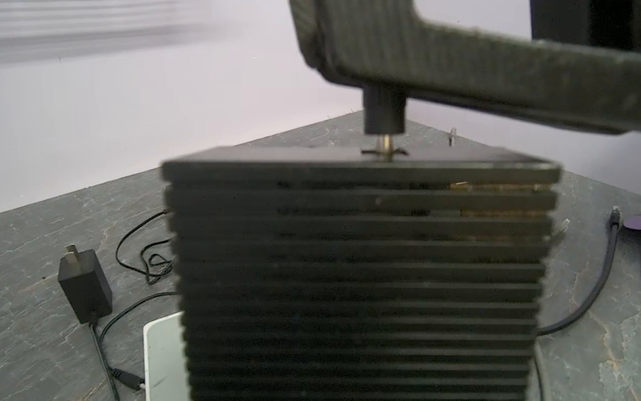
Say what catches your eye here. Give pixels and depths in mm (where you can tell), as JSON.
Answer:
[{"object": "black ribbed switch", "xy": [361, 295], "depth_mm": 62}, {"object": "small port", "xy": [385, 152]}, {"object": "plug", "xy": [385, 113], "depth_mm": 65}]

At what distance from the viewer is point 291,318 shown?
64 millimetres

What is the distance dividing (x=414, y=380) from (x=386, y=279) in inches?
0.78

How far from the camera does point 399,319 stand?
0.206 ft

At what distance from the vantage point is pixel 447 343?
0.207ft

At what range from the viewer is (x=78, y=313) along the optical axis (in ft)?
1.07

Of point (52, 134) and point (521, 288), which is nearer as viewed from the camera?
point (521, 288)

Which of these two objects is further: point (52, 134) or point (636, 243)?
point (52, 134)

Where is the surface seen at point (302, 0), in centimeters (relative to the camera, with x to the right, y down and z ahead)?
(-0.3, -3.3, 6.5)

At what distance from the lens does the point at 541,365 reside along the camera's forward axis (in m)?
0.27

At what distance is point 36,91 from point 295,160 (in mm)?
594

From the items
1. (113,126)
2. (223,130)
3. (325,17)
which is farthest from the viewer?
(223,130)

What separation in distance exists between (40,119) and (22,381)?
36.0 cm

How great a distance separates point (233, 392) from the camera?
68 mm

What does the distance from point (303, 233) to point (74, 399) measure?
0.30 meters

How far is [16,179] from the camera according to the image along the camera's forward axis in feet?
1.71

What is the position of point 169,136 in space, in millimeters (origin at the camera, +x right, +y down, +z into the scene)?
(-251, -99, 626)

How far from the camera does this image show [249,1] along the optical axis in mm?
646
